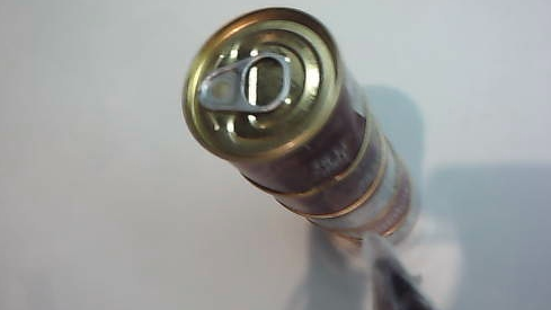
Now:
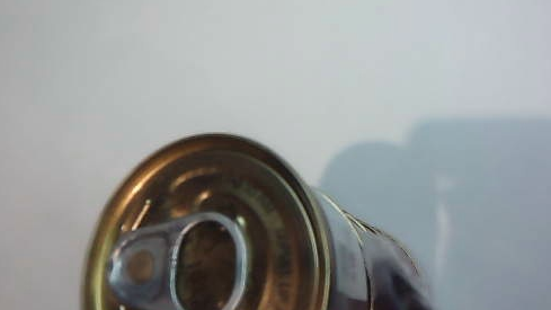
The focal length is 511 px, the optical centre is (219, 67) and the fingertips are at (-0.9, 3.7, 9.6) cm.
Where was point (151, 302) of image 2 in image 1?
[229, 105]
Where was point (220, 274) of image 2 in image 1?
[273, 85]
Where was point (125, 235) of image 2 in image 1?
[208, 74]
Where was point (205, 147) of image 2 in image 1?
[262, 18]
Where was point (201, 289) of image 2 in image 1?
[261, 94]
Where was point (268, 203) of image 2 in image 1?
[303, 44]
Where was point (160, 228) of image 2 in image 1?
[232, 66]
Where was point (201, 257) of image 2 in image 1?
[260, 78]
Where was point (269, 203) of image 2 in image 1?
[304, 44]
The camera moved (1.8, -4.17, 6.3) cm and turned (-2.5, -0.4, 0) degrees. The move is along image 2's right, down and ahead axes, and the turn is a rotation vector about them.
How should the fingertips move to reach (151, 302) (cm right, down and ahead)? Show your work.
Same point in image 1: (229, 105)
Lens distortion: small
With the camera's turn undone = (229, 105) rotated by (2.5, 0.4, 0) degrees = (233, 83)
Parallax in y = 83 - 302 = -219 px
Pixels from centre = 83 - 67 = 16 px
Depth = (focal length × move down - pixels from centre × move ahead) / parallax = (511 × (-4.17) - 16 × 6.3) / (-219) = (-2130.87 - 100.8) / (-219) = -2231.67 / (-219) = 10.2 cm
Right of the camera = (x - centre x) × depth / focal length = (151 - 219) × 10.2 / 511 = -1.4 cm
Down from the camera = (y - centre y) × depth / focal length = (302 - 67) × 10.2 / 511 = 4.7 cm
Offset = (right, down, depth) - fingertips = (-1.4, 4.7, 10.2) - (-0.9, 3.7, 9.6) = (-0.5, 1.0, 0.6) cm
Between the fingers? maybe
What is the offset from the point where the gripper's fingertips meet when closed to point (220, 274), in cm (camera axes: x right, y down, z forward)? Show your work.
Same point in image 1: (273, 85)
Lens distortion: small
With the camera's turn undone = (273, 85) rotated by (2.5, 0.4, 0) degrees = (277, 63)
Parallax in y = 63 - 274 = -211 px
Pixels from centre = 63 - 67 = -4 px
Depth = (focal length × move down - pixels from centre × move ahead) / parallax = (511 × (-4.17) - (-4) × 6.3) / (-211) = (-2130.87 - (-25.2)) / (-211) = -2105.67 / (-211) = 10.0 cm
Right of the camera = (x - centre x) × depth / focal length = (220 - 219) × 10.0 / 511 = 0.0 cm
Down from the camera = (y - centre y) × depth / focal length = (274 - 67) × 10.0 / 511 = 4.1 cm
Offset = (right, down, depth) - fingertips = (0.0, 4.1, 10.0) - (-0.9, 3.7, 9.6) = (0.9, 0.4, 0.4) cm
Between the fingers? yes
